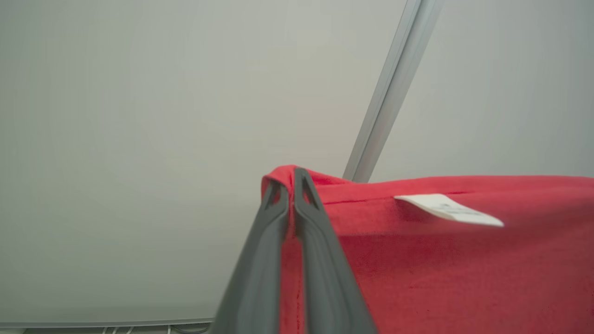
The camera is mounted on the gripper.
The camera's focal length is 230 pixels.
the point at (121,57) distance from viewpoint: 34 cm.
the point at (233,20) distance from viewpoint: 35 cm.
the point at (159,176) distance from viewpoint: 42 cm.
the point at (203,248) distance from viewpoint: 49 cm.
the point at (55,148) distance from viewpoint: 36 cm.
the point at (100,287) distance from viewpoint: 48 cm.
